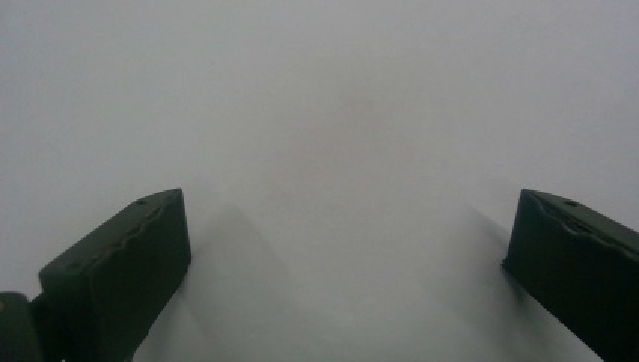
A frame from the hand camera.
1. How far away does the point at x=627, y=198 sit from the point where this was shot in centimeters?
The camera sees the point at x=627, y=198 at a depth of 10.3 cm.
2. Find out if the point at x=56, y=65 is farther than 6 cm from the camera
yes
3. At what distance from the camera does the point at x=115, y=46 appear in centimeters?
The camera is separated from the point at x=115, y=46 by 13.5 cm.
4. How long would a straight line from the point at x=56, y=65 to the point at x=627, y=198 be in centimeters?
The direct distance between the point at x=56, y=65 and the point at x=627, y=198 works out to 21.0 cm.
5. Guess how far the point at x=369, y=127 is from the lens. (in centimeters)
From the viewpoint of this photo, the point at x=369, y=127 is 11.5 cm away.
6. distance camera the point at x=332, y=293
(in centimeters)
The point at x=332, y=293 lies at roughly 9.0 cm from the camera.
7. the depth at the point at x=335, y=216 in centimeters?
The point at x=335, y=216 sits 10.0 cm from the camera.
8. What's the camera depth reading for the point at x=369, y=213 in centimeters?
Relative to the camera, the point at x=369, y=213 sits at a depth of 10.1 cm.
